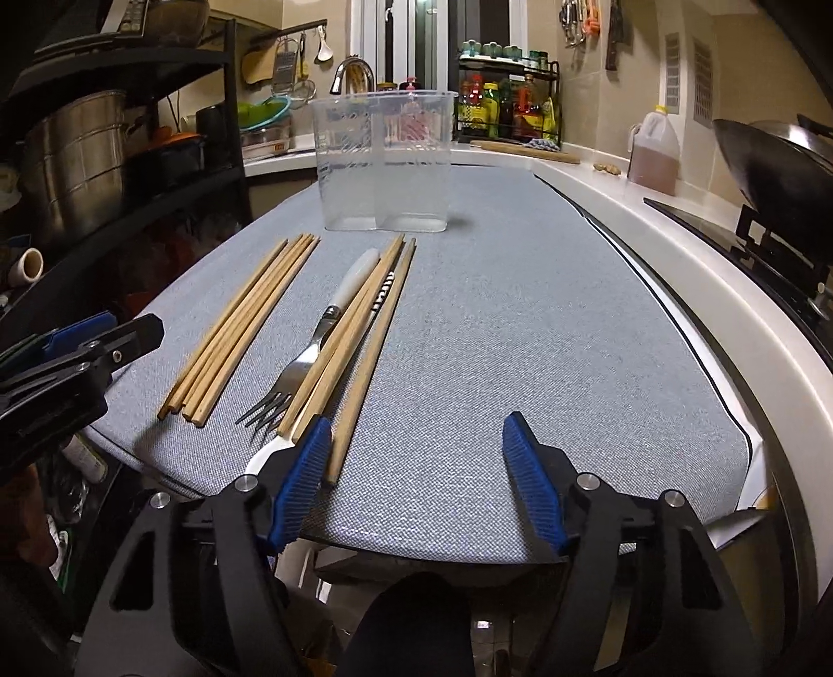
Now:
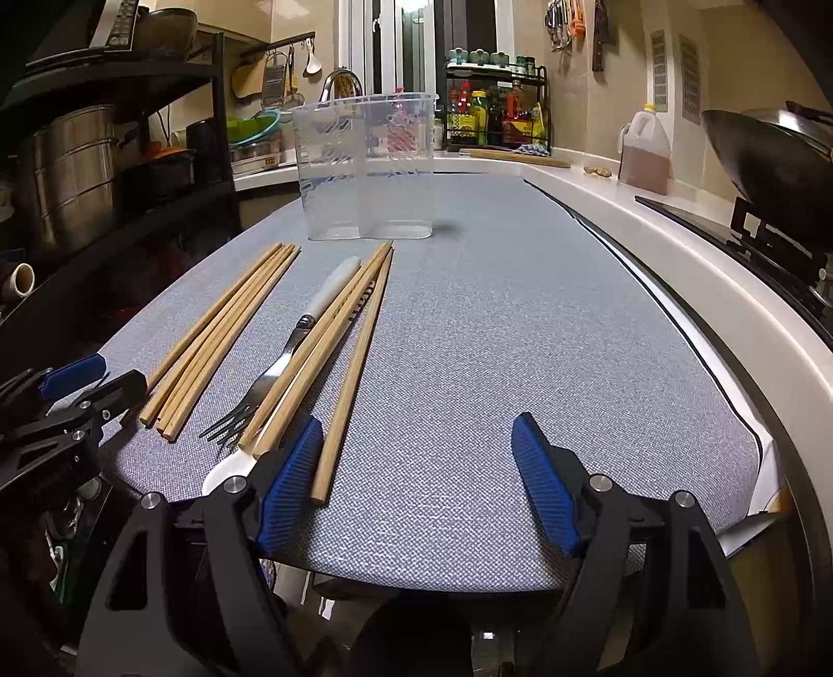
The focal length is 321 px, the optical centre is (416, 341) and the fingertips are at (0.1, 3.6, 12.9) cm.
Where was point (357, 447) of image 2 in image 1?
[387, 432]
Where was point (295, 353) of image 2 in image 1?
[326, 342]
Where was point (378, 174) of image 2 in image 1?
[394, 164]
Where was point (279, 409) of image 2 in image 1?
[313, 397]
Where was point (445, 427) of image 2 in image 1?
[467, 415]
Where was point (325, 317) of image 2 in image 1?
[351, 309]
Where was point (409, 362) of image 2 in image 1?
[432, 354]
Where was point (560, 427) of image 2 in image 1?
[569, 417]
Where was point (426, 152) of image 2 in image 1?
[442, 145]
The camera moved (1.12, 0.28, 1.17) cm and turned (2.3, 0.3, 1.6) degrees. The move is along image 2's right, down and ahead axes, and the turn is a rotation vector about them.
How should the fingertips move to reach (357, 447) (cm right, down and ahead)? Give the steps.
In image 1: (387, 432)
Lens distortion: small
With the camera's turn undone = (387, 432) rotated by (-2.3, -0.3, -1.6) degrees = (388, 447)
Parallax in x = 388 - 357 = 31 px
Pixels from centre = 388 - 416 = -28 px
Depth = (focal length · move right - pixels from centre · move ahead) / parallax = (321 · 1.12 - (-28) · 1.17) / 31 = (359.52 - (-32.76)) / 31 = 392.28 / 31 = 12.7 cm
Right of the camera ≈ -2.5 cm
Down from the camera ≈ 4.5 cm
Offset = (right, down, depth) - fingertips = (-2.5, 4.5, 12.7) - (0.1, 3.6, 12.9) = (-2.6, 0.9, -0.2) cm
Would the fingertips close on that exact spot? maybe
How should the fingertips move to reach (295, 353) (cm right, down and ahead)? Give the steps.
In image 1: (326, 342)
Lens distortion: too large to triangulate
Depth by eye ≈ 15.5 cm
Right of the camera ≈ -6.2 cm
Down from the camera ≈ 0.6 cm
Offset = (right, down, depth) - fingertips = (-6.2, 0.6, 15.5) - (0.1, 3.6, 12.9) = (-6.3, -3.0, 2.6) cm
Would the fingertips close on that exact spot? no
